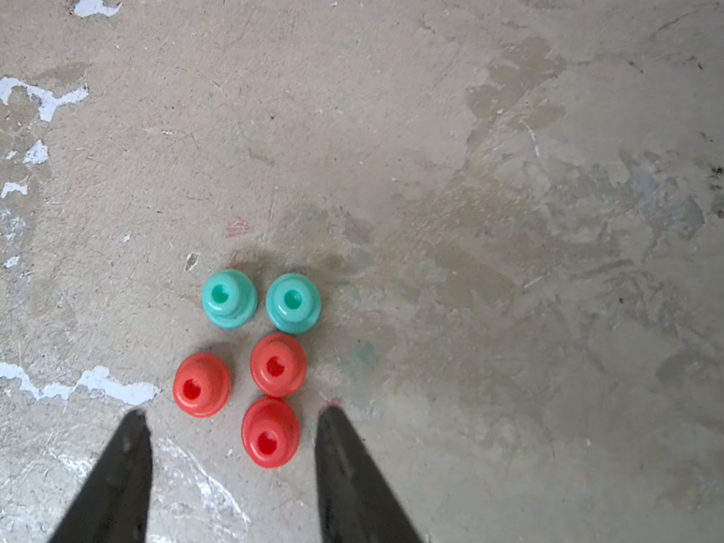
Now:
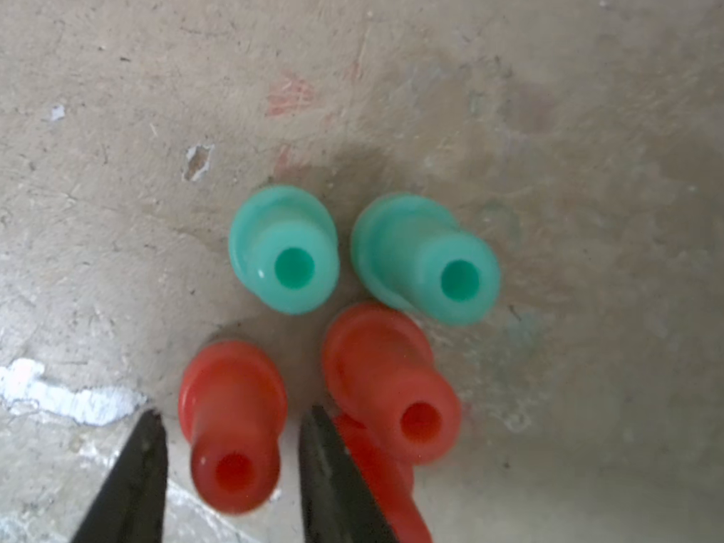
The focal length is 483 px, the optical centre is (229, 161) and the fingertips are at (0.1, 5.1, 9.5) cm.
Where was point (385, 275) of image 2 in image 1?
[283, 319]
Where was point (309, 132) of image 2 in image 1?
[247, 245]
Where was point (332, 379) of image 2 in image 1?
[254, 371]
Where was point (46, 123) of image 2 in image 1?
[121, 243]
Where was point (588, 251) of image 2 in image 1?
[399, 308]
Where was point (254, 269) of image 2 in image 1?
[216, 316]
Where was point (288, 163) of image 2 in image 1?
[236, 261]
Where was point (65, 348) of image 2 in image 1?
[120, 359]
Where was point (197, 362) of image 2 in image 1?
[185, 368]
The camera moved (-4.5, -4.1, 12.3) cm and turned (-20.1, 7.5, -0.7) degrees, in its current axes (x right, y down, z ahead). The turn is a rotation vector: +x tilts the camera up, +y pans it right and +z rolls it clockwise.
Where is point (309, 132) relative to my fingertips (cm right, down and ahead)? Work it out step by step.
Same point in image 1: (247, 245)
Lens distortion: small
Corrected for the turn = (247, 245) rotated by (20.1, -7.5, 0.7) degrees = (183, 73)
Shift in x = 183 - 309 = -126 px
Pixels from centre = 183 - 229 = -46 px
Depth = (focal length * move right - pixels from centre * move ahead) / shift = (483 * (-4.5) - (-46) * 12.3) / (-126) = (-2173.5 - (-565.8)) / (-126) = -1607.7 / (-126) = 12.8 cm
Right of the camera = (x - centre x) * depth / focal length = (309 - 229) * 12.8 / 483 = 2.1 cm
Down from the camera = (y - centre y) * depth / focal length = (132 - 161) * 12.8 / 483 = -0.8 cm
Offset = (right, down, depth) - fingertips = (2.1, -0.8, 12.8) - (0.1, 5.1, 9.5) = (2.0, -5.9, 3.3) cm
Would closing now pinch that exact spot? no
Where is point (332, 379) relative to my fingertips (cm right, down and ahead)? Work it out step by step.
Same point in image 1: (254, 371)
Lens distortion: small
Corrected for the turn = (254, 371) rotated by (20.1, -7.5, 0.7) degrees = (189, 190)
Shift in y = 190 - 379 = -189 px
Pixels from centre = 190 - 161 = 29 px
Depth = (focal length * move down - pixels from centre * move ahead) / shift = (483 * (-4.1) - 29 * 12.3) / (-189) = (-1980.3 - 356.7) / (-189) = -2337 / (-189) = 12.4 cm
Right of the camera: about 2.7 cm
Down from the camera: about 5.2 cm
Offset = (right, down, depth) - fingertips = (2.7, 5.2, 12.4) - (0.1, 5.1, 9.5) = (2.6, 0.1, 2.9) cm
Would closing now pinch that exact spot? no
